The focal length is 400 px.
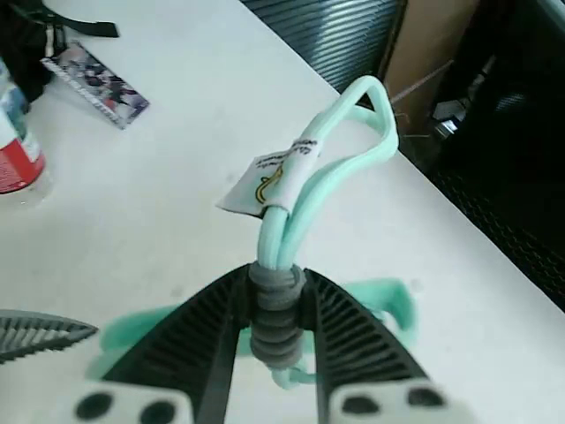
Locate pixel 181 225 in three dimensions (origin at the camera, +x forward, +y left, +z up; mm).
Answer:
(395, 109, -13)

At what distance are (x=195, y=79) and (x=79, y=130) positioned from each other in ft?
0.489

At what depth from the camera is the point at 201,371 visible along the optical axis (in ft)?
0.283

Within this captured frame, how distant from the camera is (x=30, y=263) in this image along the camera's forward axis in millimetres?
347

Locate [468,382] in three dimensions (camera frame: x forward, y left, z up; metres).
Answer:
(0.376, -0.166, -0.160)

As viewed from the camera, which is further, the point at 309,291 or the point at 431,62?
the point at 431,62

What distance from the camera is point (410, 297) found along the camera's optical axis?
409 millimetres

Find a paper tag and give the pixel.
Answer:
(272, 175)

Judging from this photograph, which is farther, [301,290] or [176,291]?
[176,291]

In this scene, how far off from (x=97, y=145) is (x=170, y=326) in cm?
37.6

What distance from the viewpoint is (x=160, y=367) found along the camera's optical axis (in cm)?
8.7

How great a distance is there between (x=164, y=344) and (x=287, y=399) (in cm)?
27.3

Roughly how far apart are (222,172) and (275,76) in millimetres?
174

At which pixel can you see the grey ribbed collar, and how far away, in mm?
(275, 331), 131 mm

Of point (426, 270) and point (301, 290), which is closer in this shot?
point (301, 290)

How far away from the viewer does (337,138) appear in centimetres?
49.8

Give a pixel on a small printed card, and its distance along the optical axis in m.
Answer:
[93,72], 0.431 m

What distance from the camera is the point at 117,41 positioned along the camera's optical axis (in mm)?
502

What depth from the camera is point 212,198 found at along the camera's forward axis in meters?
0.418

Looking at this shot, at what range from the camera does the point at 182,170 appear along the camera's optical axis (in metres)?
0.427
